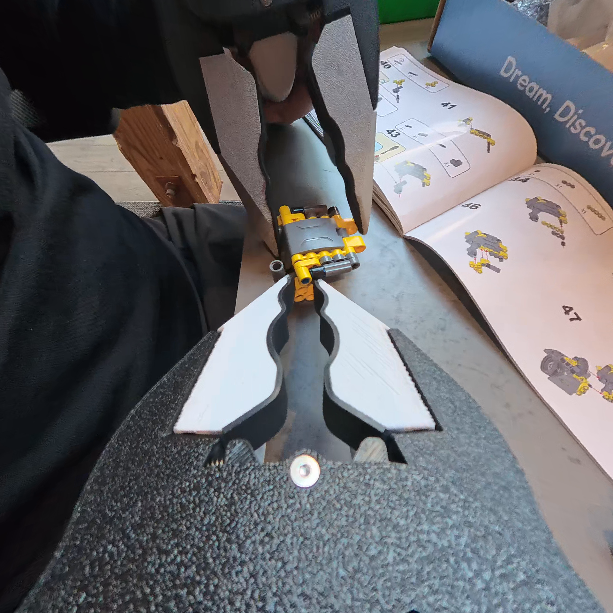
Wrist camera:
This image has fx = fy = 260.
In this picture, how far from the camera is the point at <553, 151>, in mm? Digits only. 198
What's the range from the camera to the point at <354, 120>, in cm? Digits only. 13.6
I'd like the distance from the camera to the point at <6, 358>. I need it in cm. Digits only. 12.2
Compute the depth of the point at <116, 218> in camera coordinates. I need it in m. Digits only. 0.207
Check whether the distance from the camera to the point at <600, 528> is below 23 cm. yes
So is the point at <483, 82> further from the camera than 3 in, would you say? yes
